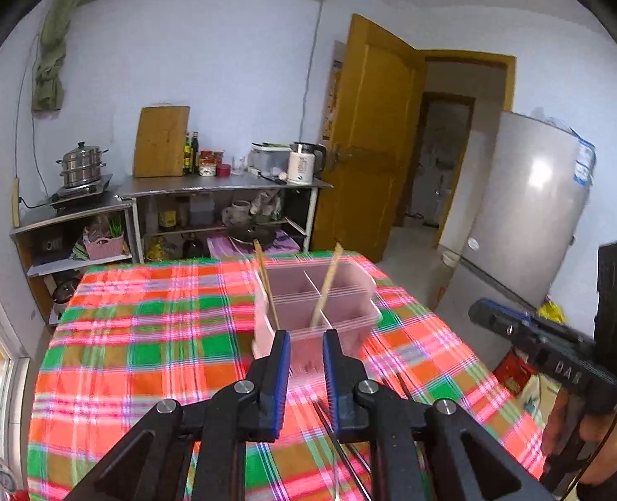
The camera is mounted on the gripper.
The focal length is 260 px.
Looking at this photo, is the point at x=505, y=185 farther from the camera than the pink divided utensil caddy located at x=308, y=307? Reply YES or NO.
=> YES.
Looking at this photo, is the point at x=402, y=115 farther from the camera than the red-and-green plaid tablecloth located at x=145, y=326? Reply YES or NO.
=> YES.
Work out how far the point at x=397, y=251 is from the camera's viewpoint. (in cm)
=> 264.4 cm.
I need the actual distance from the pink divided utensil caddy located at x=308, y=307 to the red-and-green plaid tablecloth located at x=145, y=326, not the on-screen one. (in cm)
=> 27.0 cm.
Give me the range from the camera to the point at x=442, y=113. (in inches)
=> 110.6 in.
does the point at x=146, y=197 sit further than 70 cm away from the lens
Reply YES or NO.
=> YES.
